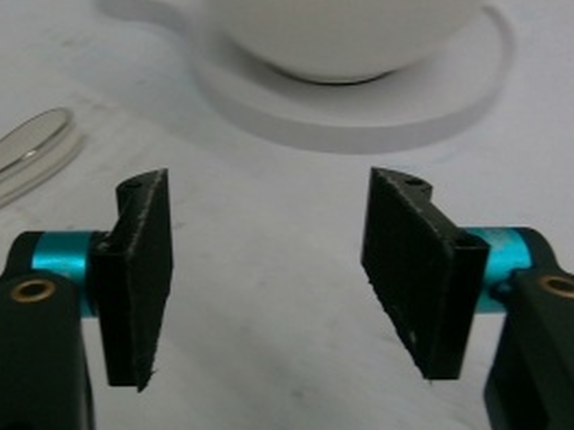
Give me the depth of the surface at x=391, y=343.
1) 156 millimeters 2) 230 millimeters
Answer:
1) 156 millimeters
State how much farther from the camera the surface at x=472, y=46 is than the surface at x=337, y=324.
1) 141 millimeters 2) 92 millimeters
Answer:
2) 92 millimeters
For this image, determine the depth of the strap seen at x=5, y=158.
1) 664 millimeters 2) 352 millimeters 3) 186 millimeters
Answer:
3) 186 millimeters
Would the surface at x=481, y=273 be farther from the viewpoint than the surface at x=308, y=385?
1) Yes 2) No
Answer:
2) No
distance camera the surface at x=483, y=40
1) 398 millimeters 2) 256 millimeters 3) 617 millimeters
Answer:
2) 256 millimeters
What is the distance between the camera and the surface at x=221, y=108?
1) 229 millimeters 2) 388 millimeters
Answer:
1) 229 millimeters
